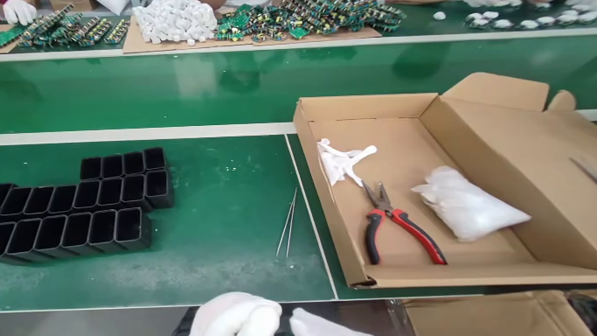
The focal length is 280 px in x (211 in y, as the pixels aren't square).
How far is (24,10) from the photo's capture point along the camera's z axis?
0.64 m

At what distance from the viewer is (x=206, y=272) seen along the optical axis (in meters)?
0.34

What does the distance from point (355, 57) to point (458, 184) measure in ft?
3.19

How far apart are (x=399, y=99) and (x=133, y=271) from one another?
0.59 meters

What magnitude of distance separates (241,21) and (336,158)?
2.180ft

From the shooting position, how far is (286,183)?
0.46m

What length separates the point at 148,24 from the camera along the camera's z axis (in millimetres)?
709

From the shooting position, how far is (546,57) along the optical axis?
1.45 meters

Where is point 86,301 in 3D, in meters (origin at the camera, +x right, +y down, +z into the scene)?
(-0.253, 0.217, 0.288)

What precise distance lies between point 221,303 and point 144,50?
2.735ft

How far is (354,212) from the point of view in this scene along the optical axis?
45.6 cm

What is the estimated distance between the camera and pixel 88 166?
35.3cm

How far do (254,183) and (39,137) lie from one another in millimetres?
443

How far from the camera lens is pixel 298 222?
41.9cm

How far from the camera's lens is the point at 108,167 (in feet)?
1.18

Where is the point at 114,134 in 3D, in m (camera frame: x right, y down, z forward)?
(-0.367, -0.090, 0.484)

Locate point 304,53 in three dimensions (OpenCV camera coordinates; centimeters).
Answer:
(1.4, -50.3, 94.0)
